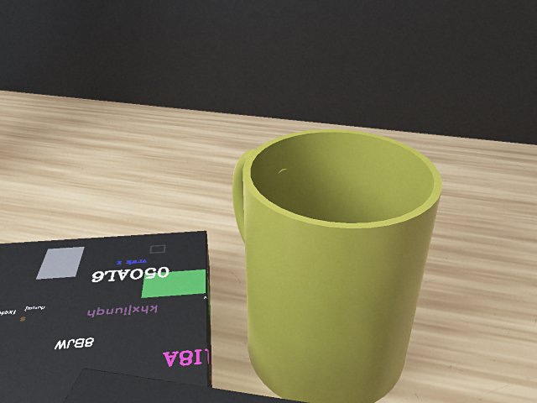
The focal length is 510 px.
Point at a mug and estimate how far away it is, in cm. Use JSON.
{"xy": [330, 273], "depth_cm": 18.5}
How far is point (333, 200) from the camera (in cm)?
25.7
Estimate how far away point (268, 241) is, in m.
0.192
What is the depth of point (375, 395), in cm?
22.9
